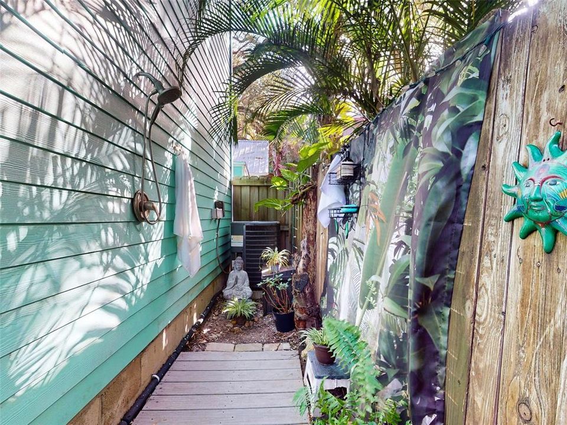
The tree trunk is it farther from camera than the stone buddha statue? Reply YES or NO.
NO

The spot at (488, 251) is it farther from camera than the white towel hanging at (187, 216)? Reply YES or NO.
NO

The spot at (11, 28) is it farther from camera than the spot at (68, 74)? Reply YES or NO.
NO

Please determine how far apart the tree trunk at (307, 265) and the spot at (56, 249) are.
Approx. 7.3 ft

